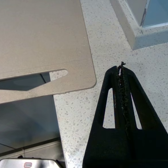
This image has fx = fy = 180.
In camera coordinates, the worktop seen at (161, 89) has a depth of 12.3 in.
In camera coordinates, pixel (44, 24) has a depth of 15.7 in.
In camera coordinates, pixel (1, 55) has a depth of 14.6 in.
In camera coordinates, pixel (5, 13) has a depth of 16.6 in.
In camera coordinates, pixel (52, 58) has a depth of 14.1 in.
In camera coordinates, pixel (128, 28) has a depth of 13.6 in.
